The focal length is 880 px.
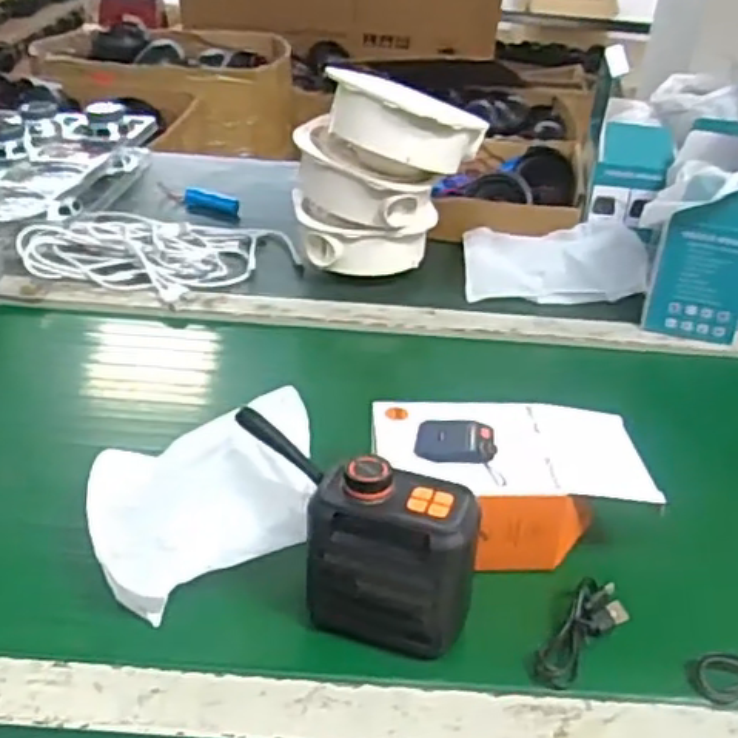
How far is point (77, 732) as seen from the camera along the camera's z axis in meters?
0.428

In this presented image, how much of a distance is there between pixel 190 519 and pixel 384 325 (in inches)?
13.60

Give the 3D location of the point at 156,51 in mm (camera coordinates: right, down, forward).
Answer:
(-500, -747, 2084)

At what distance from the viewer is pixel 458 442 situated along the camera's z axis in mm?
557

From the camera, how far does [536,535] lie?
531mm

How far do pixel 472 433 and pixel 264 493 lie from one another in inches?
5.47

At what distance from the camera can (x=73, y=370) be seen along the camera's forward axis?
2.886ft

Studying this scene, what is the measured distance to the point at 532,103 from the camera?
2.512 meters

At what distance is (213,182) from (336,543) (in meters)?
0.787

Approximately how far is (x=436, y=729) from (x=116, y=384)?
0.554 meters

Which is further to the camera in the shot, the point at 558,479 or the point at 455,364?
the point at 455,364

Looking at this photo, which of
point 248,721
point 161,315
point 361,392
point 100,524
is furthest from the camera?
point 361,392

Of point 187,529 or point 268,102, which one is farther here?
point 268,102

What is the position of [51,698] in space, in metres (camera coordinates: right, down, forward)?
(-0.160, 0.166, 0.446)

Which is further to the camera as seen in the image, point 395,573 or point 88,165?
point 88,165

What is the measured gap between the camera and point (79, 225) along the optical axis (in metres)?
0.935

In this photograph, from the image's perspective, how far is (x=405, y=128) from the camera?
2.492 ft

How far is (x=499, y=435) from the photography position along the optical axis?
565mm

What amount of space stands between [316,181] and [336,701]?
52.5 cm

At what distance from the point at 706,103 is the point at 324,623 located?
28.79 inches

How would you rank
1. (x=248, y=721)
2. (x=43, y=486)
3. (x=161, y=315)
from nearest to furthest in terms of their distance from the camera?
(x=248, y=721) → (x=43, y=486) → (x=161, y=315)

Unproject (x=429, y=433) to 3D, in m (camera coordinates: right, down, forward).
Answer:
(0.039, 0.042, 0.566)

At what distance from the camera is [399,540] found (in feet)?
1.465
